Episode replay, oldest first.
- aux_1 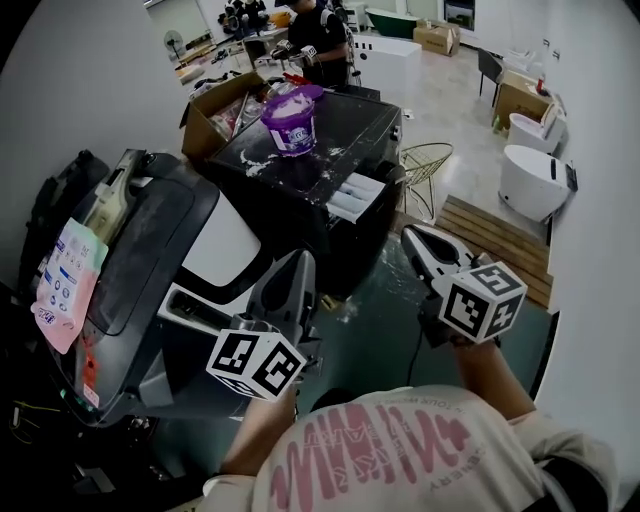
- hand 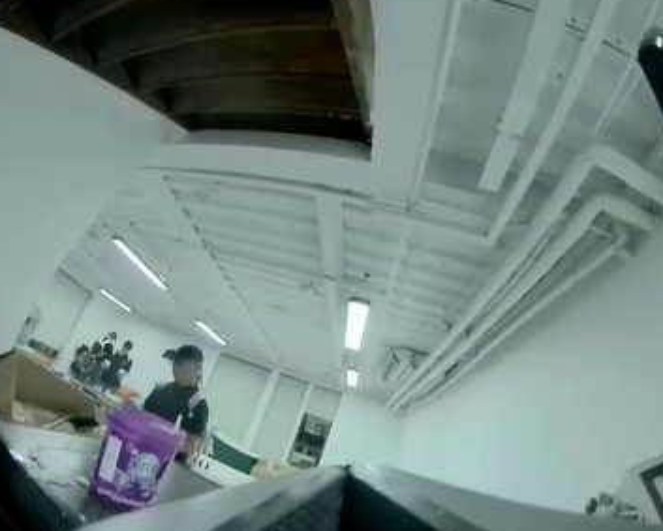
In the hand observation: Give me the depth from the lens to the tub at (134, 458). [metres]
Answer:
~0.37 m
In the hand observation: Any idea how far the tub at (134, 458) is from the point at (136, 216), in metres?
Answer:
~3.44 m
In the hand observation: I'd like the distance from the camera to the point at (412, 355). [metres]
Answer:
~3.45 m
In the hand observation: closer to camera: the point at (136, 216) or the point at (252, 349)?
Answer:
the point at (136, 216)
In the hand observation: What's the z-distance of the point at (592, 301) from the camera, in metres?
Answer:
~1.23 m
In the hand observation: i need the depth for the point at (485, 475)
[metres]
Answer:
~1.54 m
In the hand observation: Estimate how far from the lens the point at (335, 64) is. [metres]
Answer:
~0.98 m
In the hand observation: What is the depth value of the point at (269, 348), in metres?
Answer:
~4.97 m
